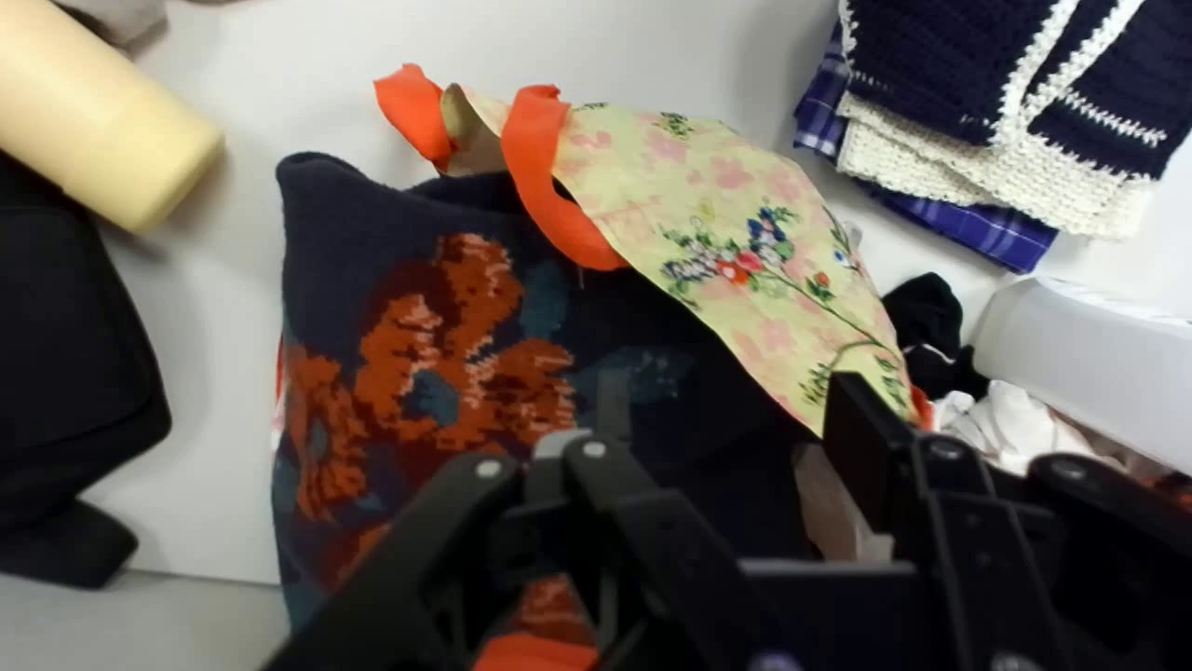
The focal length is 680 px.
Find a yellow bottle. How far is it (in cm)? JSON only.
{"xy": [97, 127], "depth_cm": 41.4}
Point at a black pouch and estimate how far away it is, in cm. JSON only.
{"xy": [85, 411], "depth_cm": 49.3}
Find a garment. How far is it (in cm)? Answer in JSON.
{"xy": [991, 229], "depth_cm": 55.7}
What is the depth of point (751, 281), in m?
0.314
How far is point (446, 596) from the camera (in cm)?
9.1
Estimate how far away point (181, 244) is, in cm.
52.4
